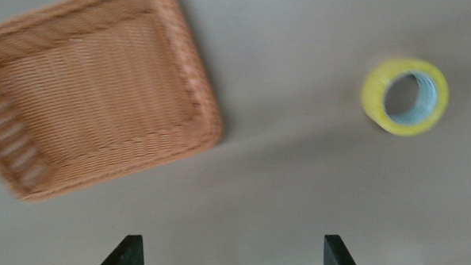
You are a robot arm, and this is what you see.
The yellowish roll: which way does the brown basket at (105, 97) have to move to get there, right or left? right
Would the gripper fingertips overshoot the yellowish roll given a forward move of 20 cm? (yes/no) no
